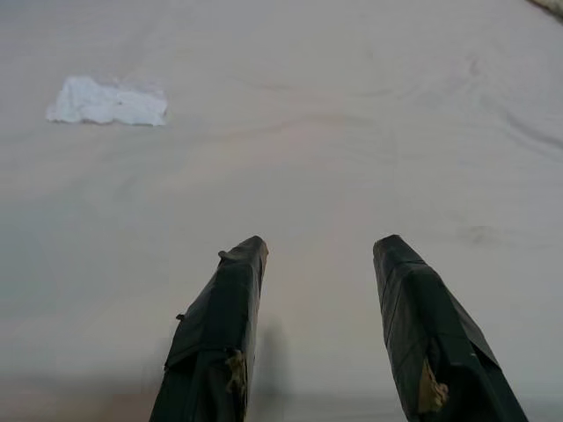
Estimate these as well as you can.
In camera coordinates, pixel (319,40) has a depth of 45.7 centimeters.
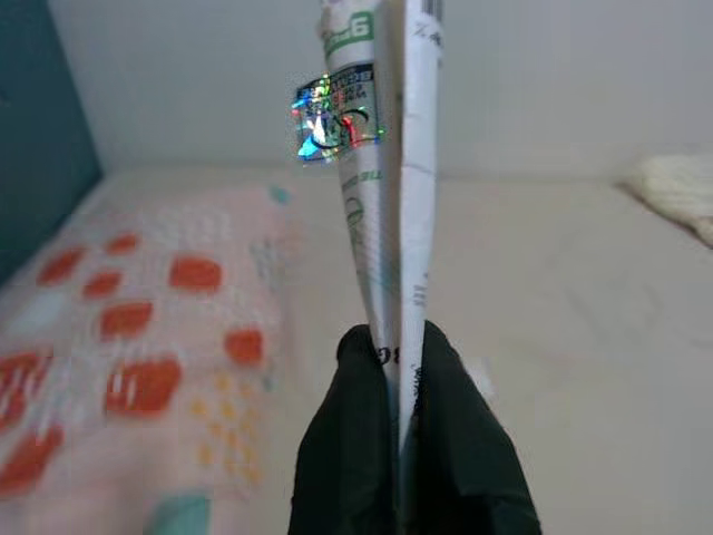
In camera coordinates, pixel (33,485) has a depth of 32.1 centimeters.
